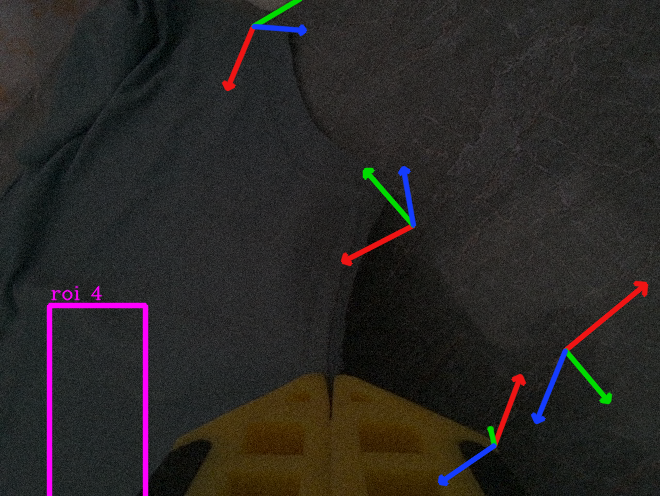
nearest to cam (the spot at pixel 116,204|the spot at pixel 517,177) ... the spot at pixel 517,177
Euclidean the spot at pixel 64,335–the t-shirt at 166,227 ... 13.4 cm
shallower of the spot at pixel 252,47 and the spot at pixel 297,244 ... the spot at pixel 297,244
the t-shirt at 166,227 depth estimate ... 30.9 cm
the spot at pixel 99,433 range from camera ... 29.5 cm
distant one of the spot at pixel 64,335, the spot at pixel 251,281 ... the spot at pixel 64,335
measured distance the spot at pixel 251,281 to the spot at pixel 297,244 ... 4.0 cm
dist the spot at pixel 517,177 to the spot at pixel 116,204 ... 31.3 cm
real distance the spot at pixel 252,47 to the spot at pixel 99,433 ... 31.0 cm
